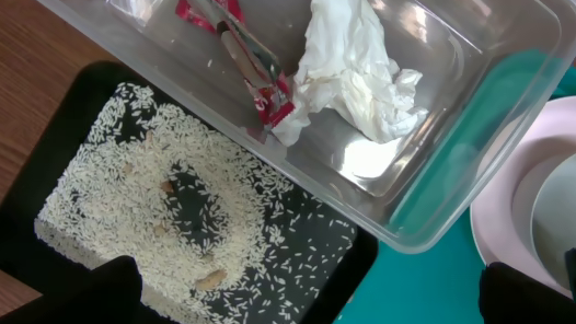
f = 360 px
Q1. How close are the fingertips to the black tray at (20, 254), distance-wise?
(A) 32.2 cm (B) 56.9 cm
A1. A

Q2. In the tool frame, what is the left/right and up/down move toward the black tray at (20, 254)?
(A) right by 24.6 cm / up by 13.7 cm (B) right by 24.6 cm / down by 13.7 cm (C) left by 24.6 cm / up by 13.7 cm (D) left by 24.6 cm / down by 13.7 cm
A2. D

